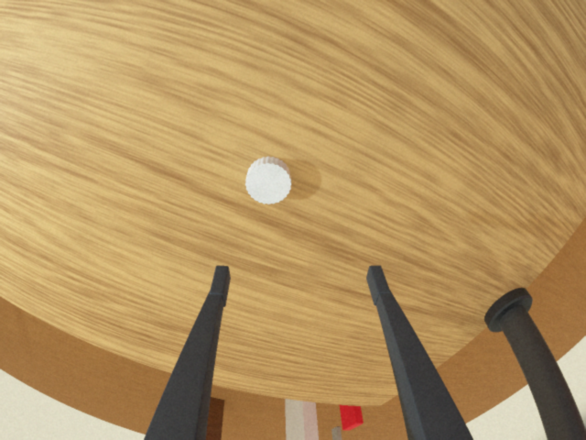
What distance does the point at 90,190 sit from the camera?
24.5cm

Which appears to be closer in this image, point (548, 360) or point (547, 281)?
point (548, 360)

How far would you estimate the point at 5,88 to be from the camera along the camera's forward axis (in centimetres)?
17.4

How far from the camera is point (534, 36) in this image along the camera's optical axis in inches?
6.71

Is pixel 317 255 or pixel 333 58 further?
pixel 317 255

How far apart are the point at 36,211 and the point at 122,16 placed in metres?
0.241

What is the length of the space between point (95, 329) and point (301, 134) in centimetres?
42.9

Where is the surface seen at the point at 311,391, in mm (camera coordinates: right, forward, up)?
(35, 485, -320)

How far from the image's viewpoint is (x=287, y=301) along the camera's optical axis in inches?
13.20

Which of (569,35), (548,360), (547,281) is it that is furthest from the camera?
(547,281)

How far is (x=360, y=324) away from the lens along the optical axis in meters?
0.368

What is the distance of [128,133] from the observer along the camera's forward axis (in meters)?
0.219

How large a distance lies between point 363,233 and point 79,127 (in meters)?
0.291

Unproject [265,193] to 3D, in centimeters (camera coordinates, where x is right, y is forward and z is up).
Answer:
(-2.2, 24.1, 2.1)

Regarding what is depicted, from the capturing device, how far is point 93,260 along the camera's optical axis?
295 mm

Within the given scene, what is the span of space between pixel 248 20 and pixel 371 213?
19.8 cm

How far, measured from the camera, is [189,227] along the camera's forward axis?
27.4 centimetres
